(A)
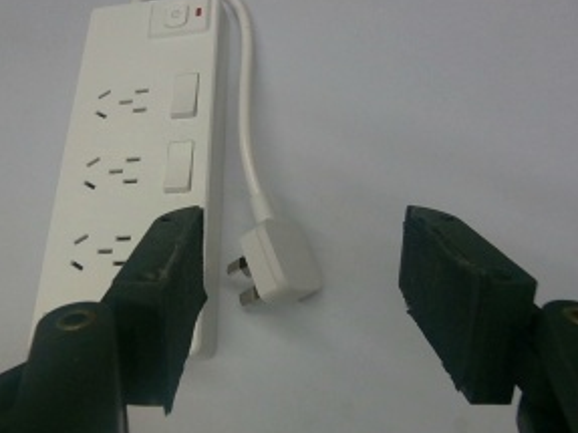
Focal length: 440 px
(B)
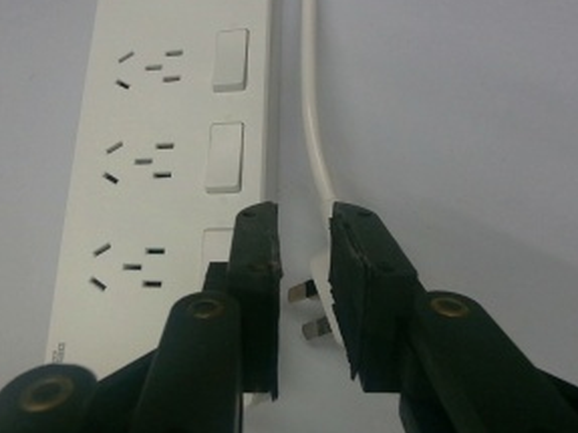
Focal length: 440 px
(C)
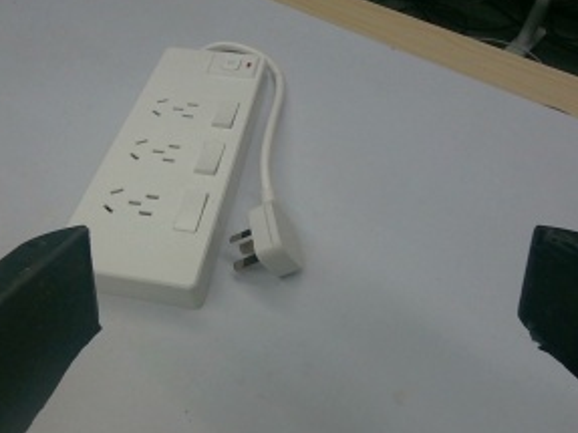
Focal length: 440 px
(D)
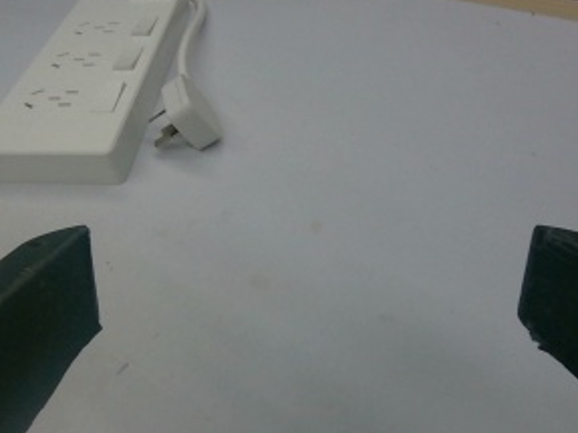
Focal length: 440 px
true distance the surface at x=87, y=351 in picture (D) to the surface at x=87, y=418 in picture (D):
3 cm
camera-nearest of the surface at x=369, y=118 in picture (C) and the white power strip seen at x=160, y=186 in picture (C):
the white power strip seen at x=160, y=186 in picture (C)
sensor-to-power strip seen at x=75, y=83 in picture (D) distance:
27 cm
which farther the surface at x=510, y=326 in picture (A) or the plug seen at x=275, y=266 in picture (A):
the plug seen at x=275, y=266 in picture (A)
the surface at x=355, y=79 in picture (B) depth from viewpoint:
20 cm
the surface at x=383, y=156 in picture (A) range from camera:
24 cm
